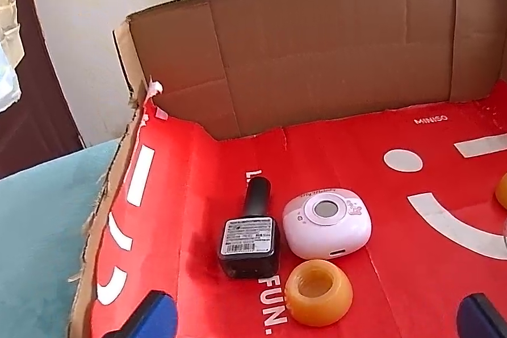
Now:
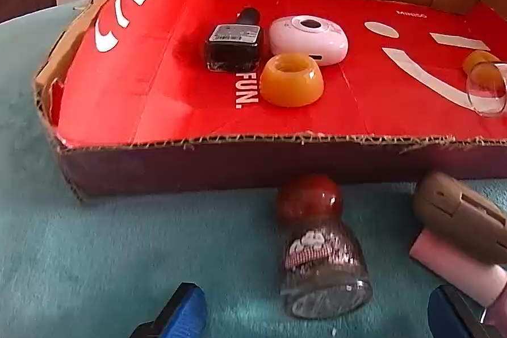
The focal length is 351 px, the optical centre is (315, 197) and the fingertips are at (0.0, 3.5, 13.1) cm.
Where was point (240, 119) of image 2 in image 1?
out of view
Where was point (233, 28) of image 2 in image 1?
[244, 228]
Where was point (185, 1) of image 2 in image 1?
[186, 176]
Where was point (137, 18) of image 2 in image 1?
[139, 228]
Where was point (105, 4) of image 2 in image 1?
[101, 240]
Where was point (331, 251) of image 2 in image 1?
out of view
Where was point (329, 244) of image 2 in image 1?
out of view
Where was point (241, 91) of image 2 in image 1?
[268, 308]
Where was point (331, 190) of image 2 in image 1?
out of view
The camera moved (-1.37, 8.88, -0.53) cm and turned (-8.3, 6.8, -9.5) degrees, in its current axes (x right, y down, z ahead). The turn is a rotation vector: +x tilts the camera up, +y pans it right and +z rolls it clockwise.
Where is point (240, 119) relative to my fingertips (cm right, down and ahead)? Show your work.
Same point in image 1: out of view, so can't triangulate
Depth: about 17.9 cm
Right of the camera = (x - centre x) * depth / focal length = (240 - 315) * 17.9 / 351 = -3.8 cm
Down from the camera = (y - centre y) * depth / focal length = (119 - 197) * 17.9 / 351 = -4.0 cm
From the fingertips = (right, down, depth) - fingertips = (-3.8, -4.0, 17.9) - (0.0, 3.5, 13.1) = (-3.8, -7.5, 4.8) cm
Between the fingers? no
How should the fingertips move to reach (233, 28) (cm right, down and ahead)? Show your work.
Same point in image 1: (244, 228)
Lens distortion: too large to triangulate
Depth: about 20.5 cm
Right of the camera: about -5.3 cm
Down from the camera: about -10.9 cm
From the fingertips = (right, down, depth) - fingertips = (-5.3, -10.9, 20.5) - (0.0, 3.5, 13.1) = (-5.3, -14.4, 7.4) cm
Between the fingers? no
